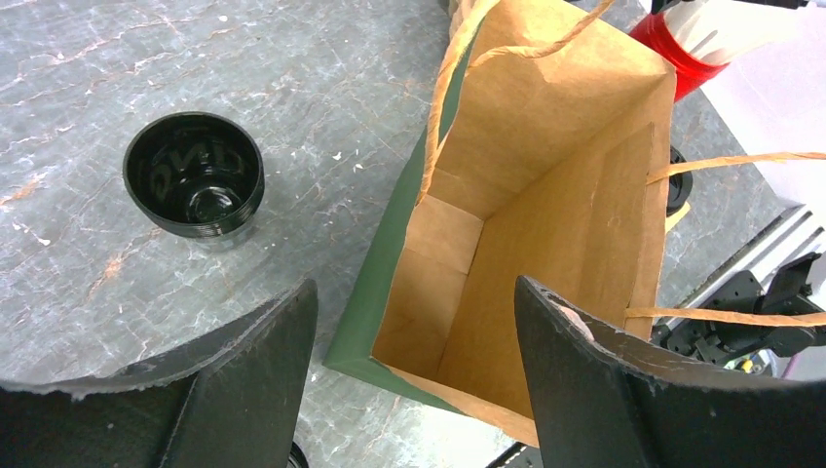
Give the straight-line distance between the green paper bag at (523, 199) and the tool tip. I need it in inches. approximately 10.3 in
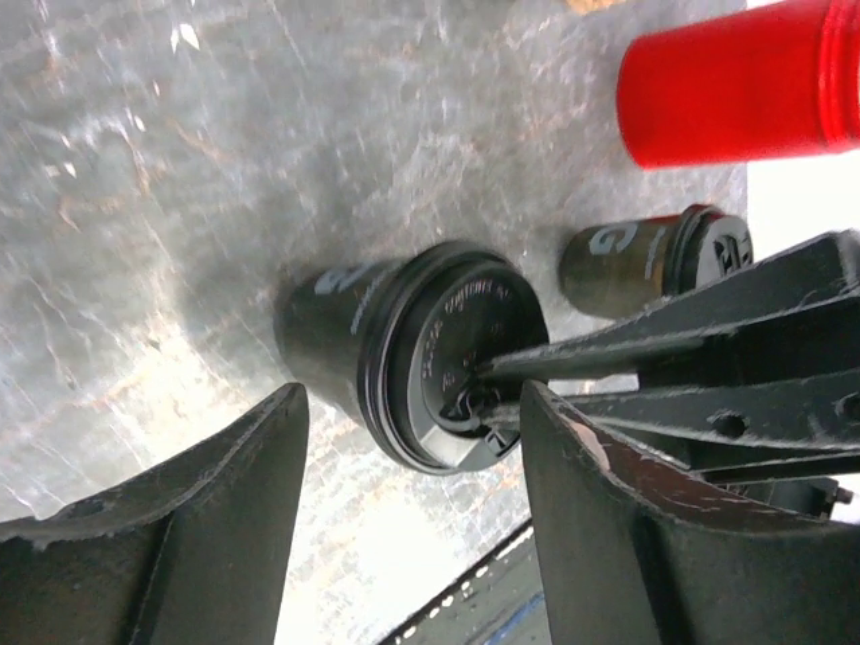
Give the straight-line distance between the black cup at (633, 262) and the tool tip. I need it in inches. approximately 10.1 in
